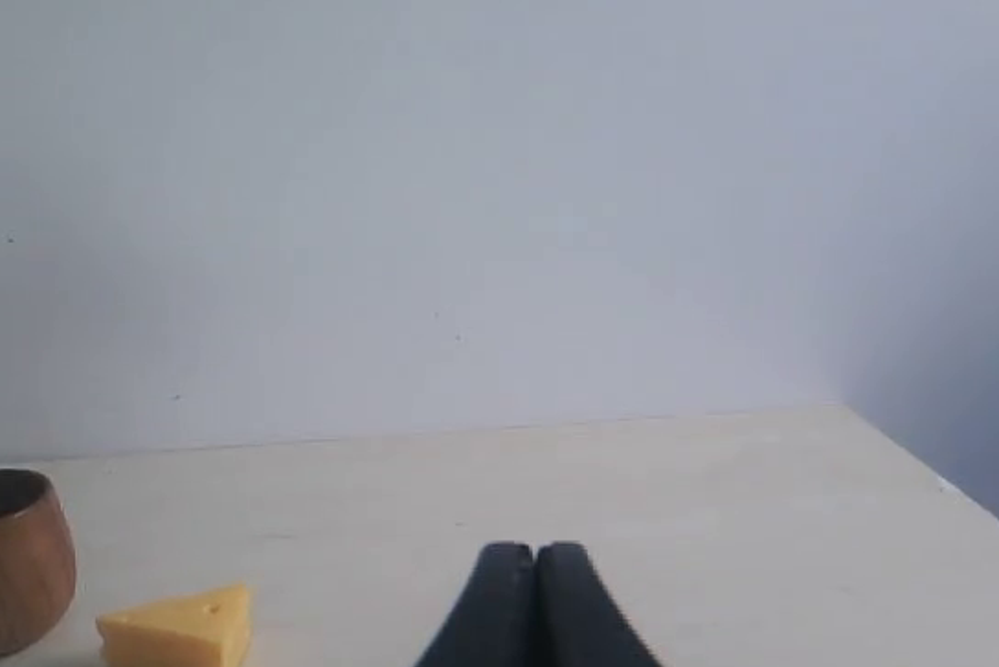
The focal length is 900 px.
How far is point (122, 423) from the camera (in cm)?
66.4
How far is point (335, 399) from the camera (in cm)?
68.1
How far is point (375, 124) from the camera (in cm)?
60.9
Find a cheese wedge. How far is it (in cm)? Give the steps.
Position in the image: (184, 645)
Endpoints: (108, 665), (248, 637)
Apparent size = sqrt((248 - 108)**2 + (665 - 637)**2) = 143 px
Real size ~ 6.8 cm
Depth = focal length * real size / apparent size = 900 * 6.8 / 143 = 42.8 cm
